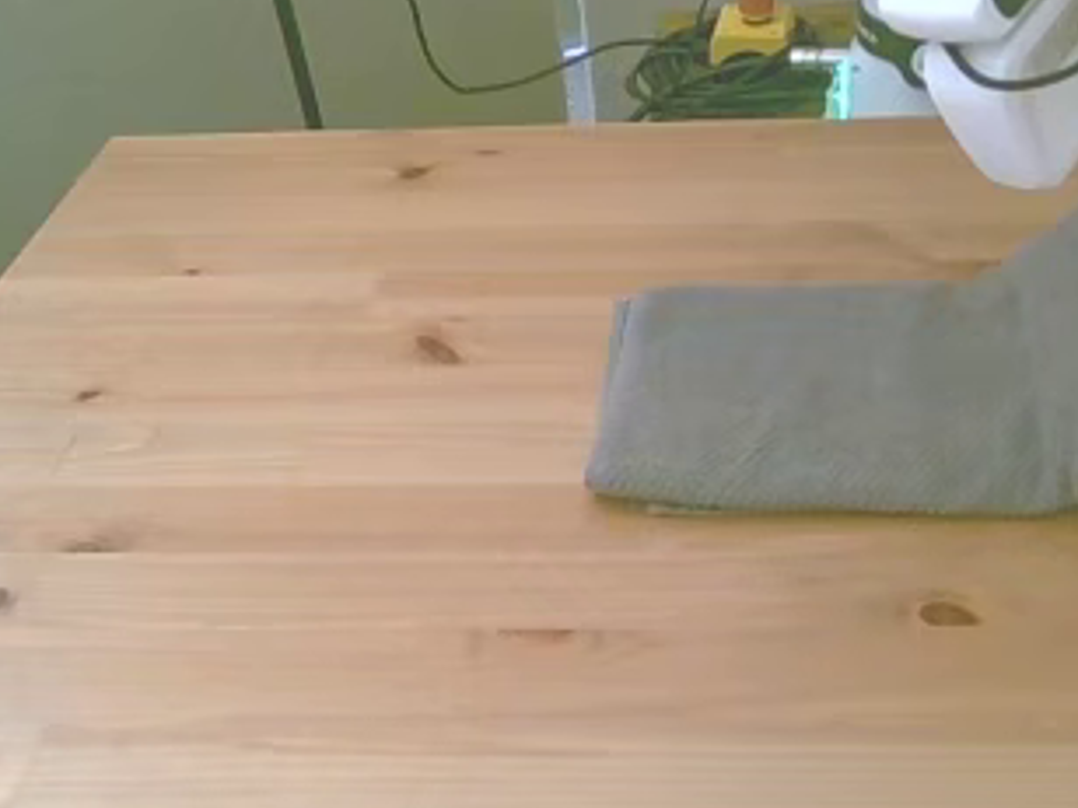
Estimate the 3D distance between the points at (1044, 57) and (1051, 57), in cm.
0.4
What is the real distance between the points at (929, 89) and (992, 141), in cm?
3.5
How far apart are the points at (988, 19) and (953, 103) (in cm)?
5.0
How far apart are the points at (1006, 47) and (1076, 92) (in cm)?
5.2
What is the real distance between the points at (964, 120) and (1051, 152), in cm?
4.0
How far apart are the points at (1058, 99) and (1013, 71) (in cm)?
3.1
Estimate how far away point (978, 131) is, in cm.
57.3
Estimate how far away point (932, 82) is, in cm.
57.7
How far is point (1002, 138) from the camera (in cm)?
56.3
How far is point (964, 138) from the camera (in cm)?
58.6
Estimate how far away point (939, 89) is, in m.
0.575
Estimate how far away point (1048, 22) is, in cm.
56.9
